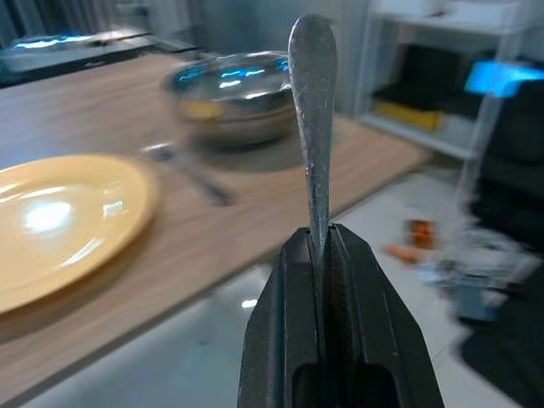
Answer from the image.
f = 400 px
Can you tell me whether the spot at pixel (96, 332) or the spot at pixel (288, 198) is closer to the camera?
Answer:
The spot at pixel (96, 332).
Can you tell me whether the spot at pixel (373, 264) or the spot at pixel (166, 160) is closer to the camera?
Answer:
The spot at pixel (373, 264).
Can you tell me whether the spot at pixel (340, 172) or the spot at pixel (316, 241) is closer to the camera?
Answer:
The spot at pixel (316, 241).
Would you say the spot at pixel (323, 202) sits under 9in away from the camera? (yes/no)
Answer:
Yes.
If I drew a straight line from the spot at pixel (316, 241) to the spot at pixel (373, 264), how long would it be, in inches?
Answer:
Roughly 0.6in.
